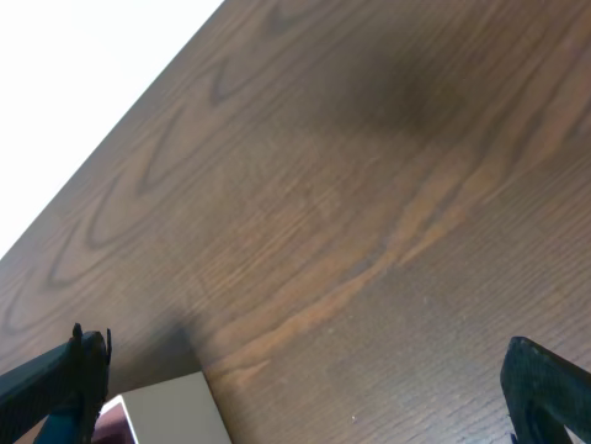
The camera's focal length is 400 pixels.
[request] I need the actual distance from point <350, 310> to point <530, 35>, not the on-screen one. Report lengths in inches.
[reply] 10 in.
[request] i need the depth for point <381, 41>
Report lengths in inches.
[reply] 13 in.
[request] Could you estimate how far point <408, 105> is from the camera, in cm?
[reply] 32 cm.
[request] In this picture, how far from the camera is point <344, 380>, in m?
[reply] 0.31 m.
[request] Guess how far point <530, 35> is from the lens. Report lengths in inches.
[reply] 11 in.
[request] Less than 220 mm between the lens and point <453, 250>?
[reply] No.
